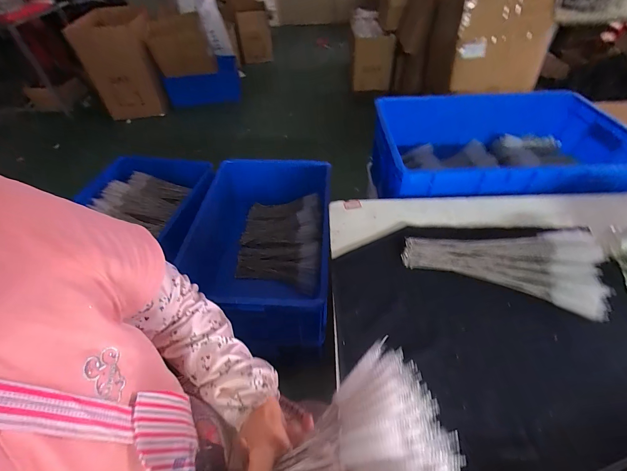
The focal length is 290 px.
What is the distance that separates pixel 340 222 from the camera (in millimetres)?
610

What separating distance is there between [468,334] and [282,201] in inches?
34.56

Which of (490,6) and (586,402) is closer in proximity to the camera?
(586,402)

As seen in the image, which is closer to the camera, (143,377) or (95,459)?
(95,459)

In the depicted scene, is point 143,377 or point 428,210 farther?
point 428,210

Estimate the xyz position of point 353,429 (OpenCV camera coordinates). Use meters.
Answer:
(0.029, 0.142, 0.215)

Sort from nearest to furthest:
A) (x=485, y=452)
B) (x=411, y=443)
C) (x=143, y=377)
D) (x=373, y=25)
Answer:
(x=411, y=443) → (x=143, y=377) → (x=485, y=452) → (x=373, y=25)

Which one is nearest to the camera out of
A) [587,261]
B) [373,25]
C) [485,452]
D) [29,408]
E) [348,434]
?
[29,408]

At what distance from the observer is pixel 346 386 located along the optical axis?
0.239 metres

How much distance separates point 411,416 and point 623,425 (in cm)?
36.9

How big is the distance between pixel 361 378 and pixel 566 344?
0.375 m

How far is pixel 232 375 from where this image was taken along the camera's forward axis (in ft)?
1.093

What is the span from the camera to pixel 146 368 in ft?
0.811

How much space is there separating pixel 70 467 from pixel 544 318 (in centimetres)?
55.8

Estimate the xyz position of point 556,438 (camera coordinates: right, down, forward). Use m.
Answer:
(0.295, 0.245, 0.356)

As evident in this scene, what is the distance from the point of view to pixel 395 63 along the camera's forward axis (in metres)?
2.015

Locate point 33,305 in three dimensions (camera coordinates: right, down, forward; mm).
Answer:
(-171, 43, 179)

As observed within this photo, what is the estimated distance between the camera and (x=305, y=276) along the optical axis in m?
0.967

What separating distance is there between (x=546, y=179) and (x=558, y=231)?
15.8 cm

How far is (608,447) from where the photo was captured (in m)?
0.348

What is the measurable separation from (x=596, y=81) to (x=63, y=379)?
2.030 meters

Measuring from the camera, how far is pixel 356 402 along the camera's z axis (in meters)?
0.226

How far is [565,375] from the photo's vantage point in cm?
39.8
